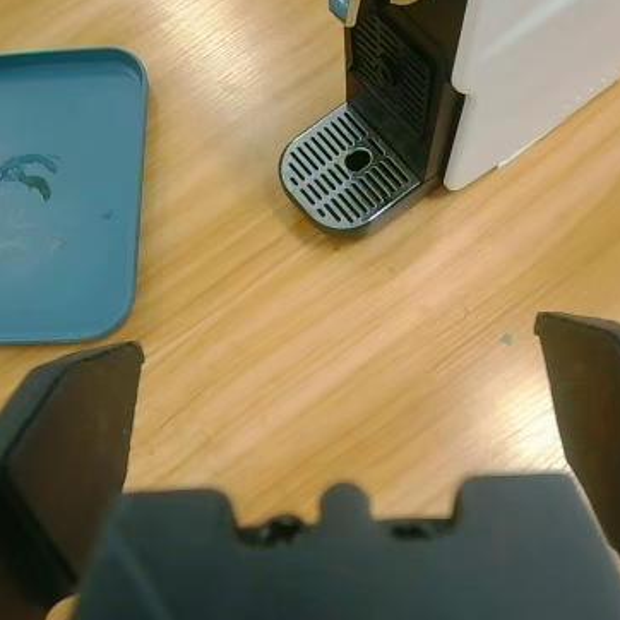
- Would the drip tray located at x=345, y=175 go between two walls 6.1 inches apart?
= yes
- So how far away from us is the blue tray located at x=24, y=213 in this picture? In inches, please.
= 14.7
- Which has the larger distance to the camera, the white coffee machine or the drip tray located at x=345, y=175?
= drip tray
